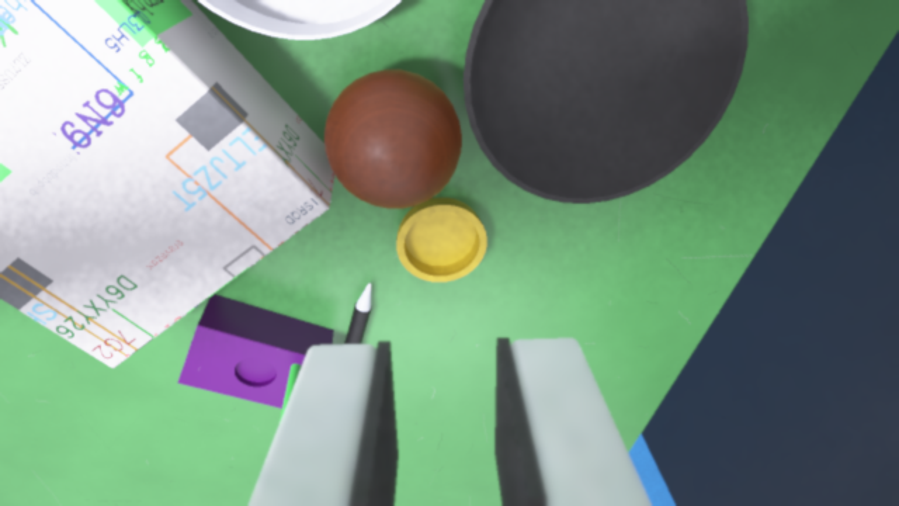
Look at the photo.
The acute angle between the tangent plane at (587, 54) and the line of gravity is 90°.
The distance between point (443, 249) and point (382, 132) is 11.1 centimetres.
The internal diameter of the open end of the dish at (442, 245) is 4.2 centimetres.
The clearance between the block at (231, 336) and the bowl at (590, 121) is 15.0 centimetres.
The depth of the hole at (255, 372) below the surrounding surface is 0.4 centimetres.
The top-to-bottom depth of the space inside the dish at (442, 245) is 1.0 centimetres.
